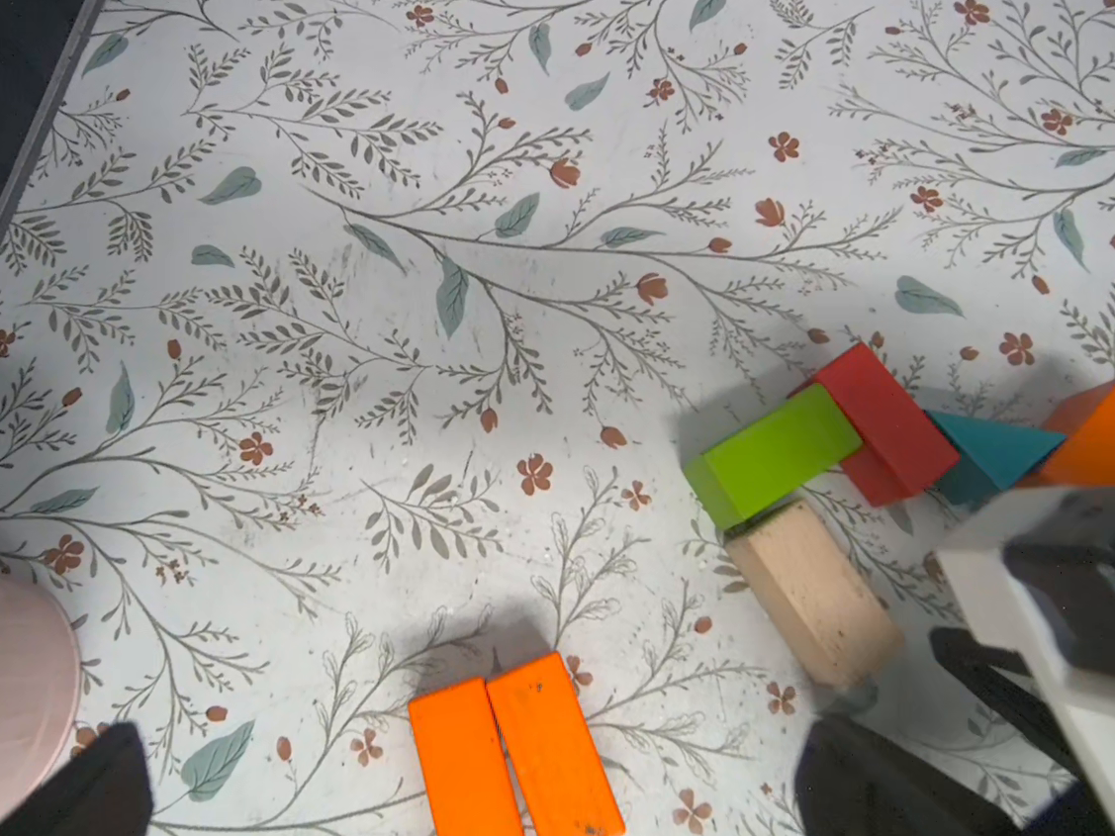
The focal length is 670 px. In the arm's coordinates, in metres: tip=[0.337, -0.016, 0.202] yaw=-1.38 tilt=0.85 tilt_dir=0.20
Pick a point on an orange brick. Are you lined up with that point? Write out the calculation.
Orange brick: pixel (531, 696)
Where the gripper would land if lowered straight down: (470, 698)
Offset right in the picture ≈ 0.023 m
Offset up in the picture ≈ 0.001 m
Picture right, in the arm's axes = (cos(yaw), sin(yaw)) = (cos(-1.38), sin(-1.38)) = (0.190, -0.982)
Picture up, in the arm's axes = (-sin(yaw), cos(yaw)) = (0.982, 0.190)
Move = offset right × picture right + offset up × picture up = 0.023 × (0.190, -0.982) + 0.001 × (0.982, 0.190) = (0.005, -0.022) m
Target = tip + move = (0.337, -0.016) + (0.005, -0.022) = (0.342, -0.038) m
Length of the move = √(0.005² + (-0.022)²) = 0.023 m
Lined up (within 0.02 m)? 0.023 ≥ 0.02, so no
